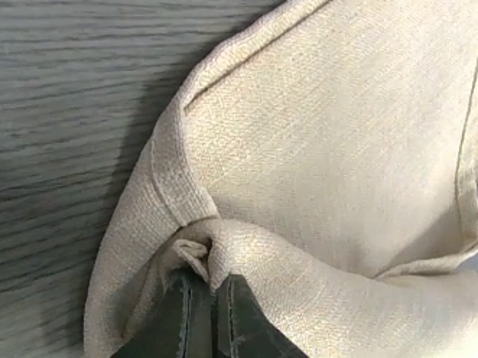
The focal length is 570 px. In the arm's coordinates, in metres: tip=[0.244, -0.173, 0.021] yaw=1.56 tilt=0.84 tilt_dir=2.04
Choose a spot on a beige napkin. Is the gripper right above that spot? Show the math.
Beige napkin: at (314, 165)
Going straight down, the gripper lands at: (178, 260)
Error right in the picture ~ 0.055 m
Error up in the picture ~ 0.012 m
Picture right, in the arm's axes = (cos(yaw), sin(yaw)) = (cos(1.56), sin(1.56)) = (0.011, 1.000)
Picture up, in the arm's axes = (-sin(yaw), cos(yaw)) = (-1.000, 0.011)
Move = error right * picture right + error up * picture up = 0.055 * (0.011, 1.000) + 0.012 * (-1.000, 0.011) = (-0.011, 0.055) m
New position = tip + move = (0.244, -0.173) + (-0.011, 0.055) = (0.233, -0.118) m
Length of the move = sqrt((-0.011)**2 + 0.055**2) = 0.056 m
Lined up (within 0.02 m)? 0.056 >= 0.02, so no
